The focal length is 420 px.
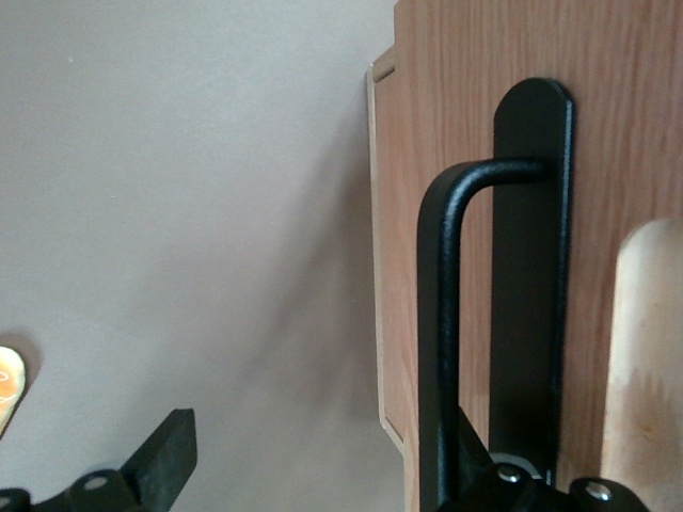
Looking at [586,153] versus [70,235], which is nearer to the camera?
[586,153]

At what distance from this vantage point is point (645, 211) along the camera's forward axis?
0.097m

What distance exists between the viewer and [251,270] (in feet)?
1.164

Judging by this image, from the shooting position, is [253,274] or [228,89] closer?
[228,89]

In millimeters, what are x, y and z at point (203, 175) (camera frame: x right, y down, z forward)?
(-113, -69, 331)

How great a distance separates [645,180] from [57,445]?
0.424 meters

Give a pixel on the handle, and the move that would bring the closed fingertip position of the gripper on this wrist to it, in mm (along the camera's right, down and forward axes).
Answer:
(440, 321), offset (37, -37, -57)

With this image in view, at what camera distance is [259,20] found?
0.322 m

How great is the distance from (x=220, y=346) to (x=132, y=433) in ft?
0.342

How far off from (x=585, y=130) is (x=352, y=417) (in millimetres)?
355

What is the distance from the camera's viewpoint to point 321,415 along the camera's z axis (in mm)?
396

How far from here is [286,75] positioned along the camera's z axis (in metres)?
0.334

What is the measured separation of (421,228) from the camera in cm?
11.3

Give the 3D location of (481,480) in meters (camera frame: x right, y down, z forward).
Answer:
(0.034, 0.054, 0.101)

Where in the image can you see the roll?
[9, 387]

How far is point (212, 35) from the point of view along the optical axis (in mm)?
315

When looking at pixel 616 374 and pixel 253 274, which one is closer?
pixel 616 374

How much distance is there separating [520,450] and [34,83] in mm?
368

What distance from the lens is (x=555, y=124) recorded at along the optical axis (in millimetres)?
115
